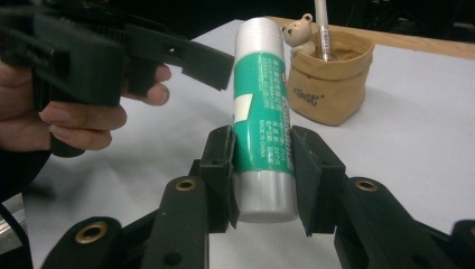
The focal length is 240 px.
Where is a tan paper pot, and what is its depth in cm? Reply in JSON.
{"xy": [325, 83], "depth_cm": 23.2}
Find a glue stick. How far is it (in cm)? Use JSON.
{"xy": [262, 176], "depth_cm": 7.5}
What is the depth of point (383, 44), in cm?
42.3
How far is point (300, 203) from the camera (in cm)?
7.8
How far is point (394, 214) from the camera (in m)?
0.057
